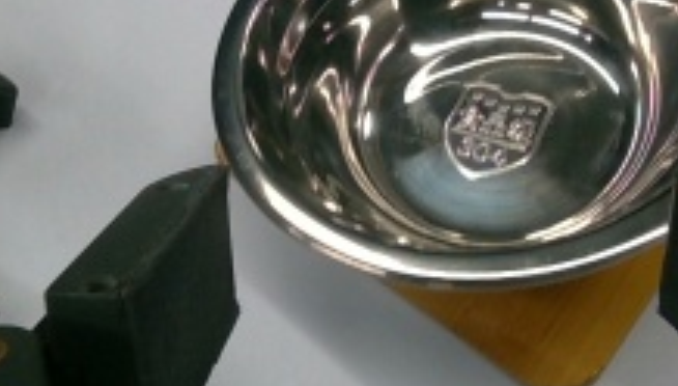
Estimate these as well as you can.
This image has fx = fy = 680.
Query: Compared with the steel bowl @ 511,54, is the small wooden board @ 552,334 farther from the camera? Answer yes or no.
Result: No
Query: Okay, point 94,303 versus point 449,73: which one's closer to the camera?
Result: Point 94,303
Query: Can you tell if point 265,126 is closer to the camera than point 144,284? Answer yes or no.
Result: No
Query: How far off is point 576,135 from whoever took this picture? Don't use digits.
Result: Seven inches
